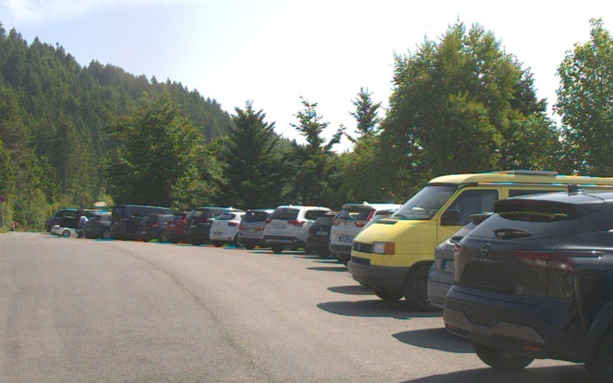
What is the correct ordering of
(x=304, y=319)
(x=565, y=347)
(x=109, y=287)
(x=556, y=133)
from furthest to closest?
(x=556, y=133) > (x=109, y=287) > (x=304, y=319) > (x=565, y=347)

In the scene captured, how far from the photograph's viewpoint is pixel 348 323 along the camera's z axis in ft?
36.7

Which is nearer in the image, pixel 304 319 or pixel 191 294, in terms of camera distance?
pixel 304 319

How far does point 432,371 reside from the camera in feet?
26.3

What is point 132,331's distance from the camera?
10.4 m

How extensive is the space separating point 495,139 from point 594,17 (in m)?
6.05

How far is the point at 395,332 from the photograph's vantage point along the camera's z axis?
412 inches

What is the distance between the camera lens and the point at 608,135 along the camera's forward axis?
33.2 m

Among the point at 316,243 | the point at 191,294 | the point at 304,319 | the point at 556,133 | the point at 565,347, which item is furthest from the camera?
the point at 556,133

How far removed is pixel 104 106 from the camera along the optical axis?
68.9 m

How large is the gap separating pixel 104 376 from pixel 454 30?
30.6 metres

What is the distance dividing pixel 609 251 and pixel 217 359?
383 centimetres

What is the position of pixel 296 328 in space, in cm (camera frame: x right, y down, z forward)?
(-12, 157, 1072)

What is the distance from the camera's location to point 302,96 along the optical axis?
54265mm

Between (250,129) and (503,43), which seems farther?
(250,129)

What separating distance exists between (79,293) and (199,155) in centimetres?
4681

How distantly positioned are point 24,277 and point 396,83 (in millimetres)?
20569

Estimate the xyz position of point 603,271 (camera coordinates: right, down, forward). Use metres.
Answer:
(2.20, 0.57, 6.67)

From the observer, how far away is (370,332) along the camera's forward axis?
34.2 ft

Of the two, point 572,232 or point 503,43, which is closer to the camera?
point 572,232

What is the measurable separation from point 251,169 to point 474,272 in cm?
4527

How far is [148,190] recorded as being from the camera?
2328 inches

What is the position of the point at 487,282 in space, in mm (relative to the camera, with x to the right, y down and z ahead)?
(1490, 716, 7372)
